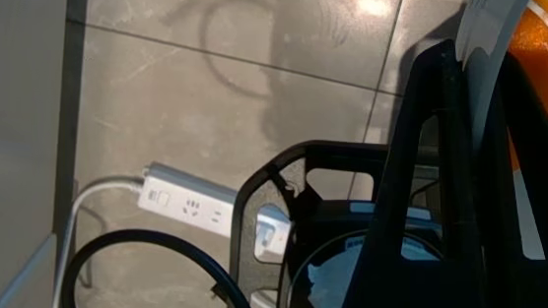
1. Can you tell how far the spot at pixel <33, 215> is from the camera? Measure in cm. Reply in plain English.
The distance from the camera to the spot at pixel <33, 215> is 82 centimeters.
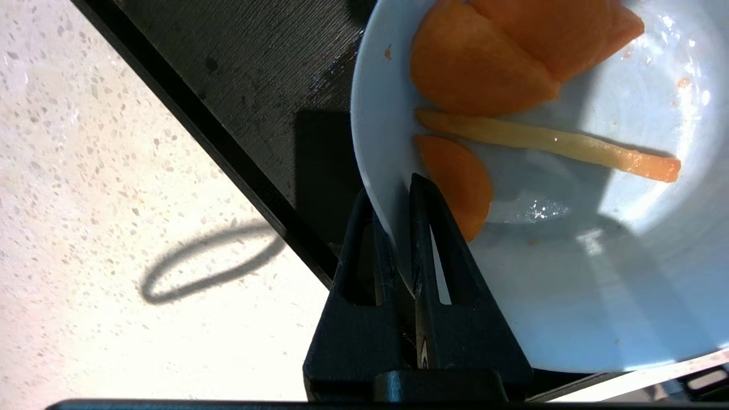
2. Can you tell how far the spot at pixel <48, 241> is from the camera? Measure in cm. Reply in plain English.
The distance from the camera to the spot at pixel <48, 241> is 22 centimeters.
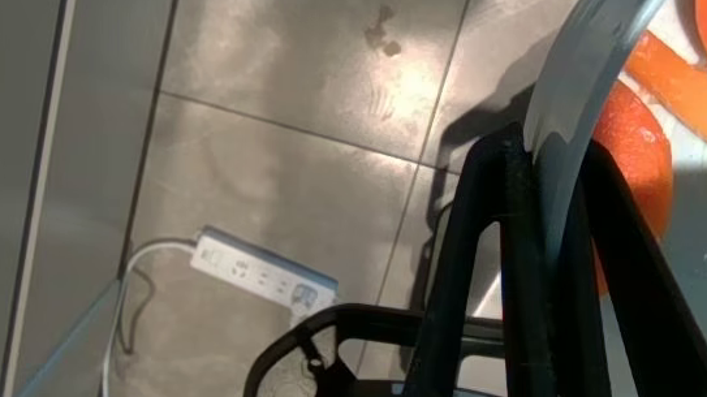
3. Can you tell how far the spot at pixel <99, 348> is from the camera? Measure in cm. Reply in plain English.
The distance from the camera to the spot at pixel <99, 348> is 121 centimeters.
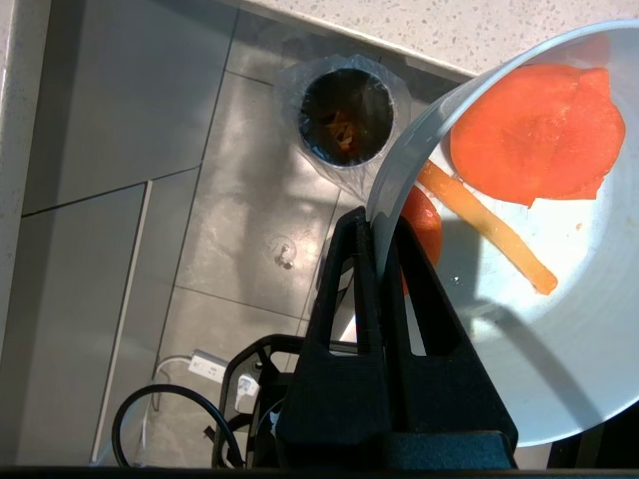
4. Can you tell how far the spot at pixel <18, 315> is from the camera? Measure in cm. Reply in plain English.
The distance from the camera to the spot at pixel <18, 315> is 46 centimeters.
